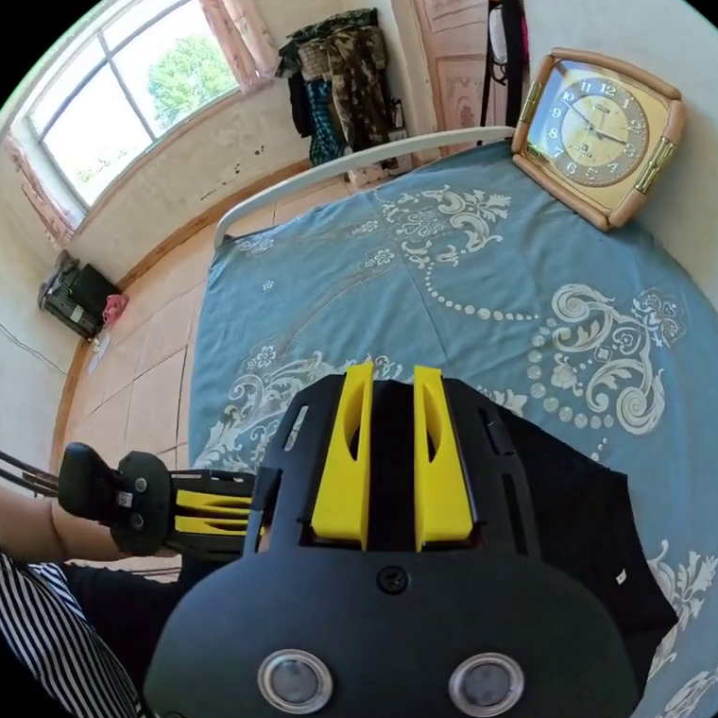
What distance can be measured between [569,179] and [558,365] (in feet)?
1.67

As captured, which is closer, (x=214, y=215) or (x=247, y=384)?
(x=247, y=384)

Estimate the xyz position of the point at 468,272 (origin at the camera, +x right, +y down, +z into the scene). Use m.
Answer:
(0.186, -0.153, 0.422)

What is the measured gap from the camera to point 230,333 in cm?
52.4

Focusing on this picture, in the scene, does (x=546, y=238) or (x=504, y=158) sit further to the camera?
(x=504, y=158)

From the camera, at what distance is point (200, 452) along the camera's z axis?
41.1 cm

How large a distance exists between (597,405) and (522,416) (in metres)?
0.11

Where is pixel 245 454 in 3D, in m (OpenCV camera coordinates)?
(-0.182, 0.146, 0.381)

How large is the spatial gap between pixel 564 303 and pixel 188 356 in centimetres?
183.8

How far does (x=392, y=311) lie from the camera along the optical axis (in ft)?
1.40

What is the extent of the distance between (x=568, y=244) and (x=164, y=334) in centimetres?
235.6

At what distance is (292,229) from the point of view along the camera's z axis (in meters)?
0.64

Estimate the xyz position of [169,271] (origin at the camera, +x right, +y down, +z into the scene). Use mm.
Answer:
(-2038, -938, 2383)

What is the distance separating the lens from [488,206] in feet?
1.62

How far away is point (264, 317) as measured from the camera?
1.675 feet

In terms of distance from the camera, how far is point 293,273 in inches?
21.70

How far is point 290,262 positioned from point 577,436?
624mm

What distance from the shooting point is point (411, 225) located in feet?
1.72

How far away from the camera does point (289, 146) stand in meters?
2.18

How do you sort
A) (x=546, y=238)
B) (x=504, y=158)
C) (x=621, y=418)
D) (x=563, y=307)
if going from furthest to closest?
(x=504, y=158) → (x=546, y=238) → (x=563, y=307) → (x=621, y=418)

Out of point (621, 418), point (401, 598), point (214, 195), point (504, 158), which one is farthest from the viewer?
point (214, 195)

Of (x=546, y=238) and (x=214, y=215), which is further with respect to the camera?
(x=214, y=215)

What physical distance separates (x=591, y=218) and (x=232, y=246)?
0.89 meters
